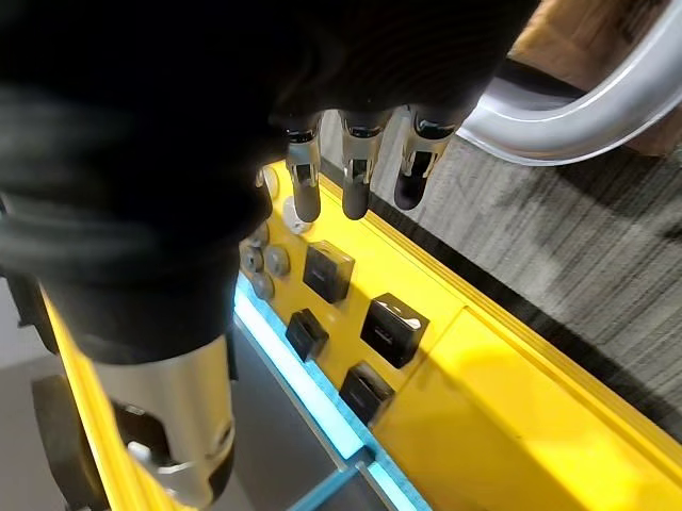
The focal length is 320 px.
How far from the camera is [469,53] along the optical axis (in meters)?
0.064

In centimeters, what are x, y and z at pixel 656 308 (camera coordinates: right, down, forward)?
(45.5, 5.7, 45.0)

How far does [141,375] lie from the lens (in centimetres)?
6.5

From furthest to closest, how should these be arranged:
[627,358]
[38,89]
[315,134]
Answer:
[627,358] → [315,134] → [38,89]

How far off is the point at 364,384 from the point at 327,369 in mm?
156

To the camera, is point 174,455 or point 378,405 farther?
point 378,405

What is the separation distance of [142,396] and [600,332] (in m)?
0.641

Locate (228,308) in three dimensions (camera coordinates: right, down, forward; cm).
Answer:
(-2.3, 0.9, 7.2)

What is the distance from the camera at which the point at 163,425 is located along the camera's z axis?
0.237 feet

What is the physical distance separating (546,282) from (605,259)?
90 millimetres

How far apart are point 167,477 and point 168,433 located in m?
0.015

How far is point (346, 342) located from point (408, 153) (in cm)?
53.8

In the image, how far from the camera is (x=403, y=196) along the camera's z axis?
0.574ft

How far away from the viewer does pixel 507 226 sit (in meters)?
0.574

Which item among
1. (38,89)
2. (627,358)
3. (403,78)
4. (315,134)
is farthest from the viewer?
(627,358)

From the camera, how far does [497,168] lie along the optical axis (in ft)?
1.851

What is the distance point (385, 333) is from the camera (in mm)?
534

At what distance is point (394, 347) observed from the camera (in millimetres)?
523

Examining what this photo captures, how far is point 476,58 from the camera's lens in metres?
0.066

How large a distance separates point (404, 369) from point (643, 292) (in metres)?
0.361

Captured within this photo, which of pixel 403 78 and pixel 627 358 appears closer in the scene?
pixel 403 78

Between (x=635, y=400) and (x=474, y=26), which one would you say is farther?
(x=635, y=400)

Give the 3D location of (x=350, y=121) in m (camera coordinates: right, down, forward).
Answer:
(0.007, -0.059, 0.131)
